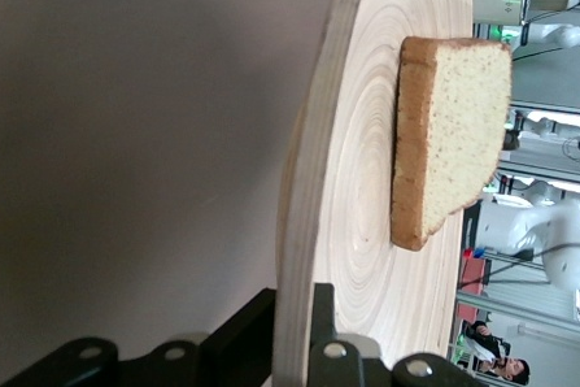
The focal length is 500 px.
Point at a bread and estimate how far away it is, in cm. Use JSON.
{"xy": [454, 81], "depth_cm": 23.7}
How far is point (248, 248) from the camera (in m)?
0.460
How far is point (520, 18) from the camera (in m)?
1.082
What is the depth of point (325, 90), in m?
0.123
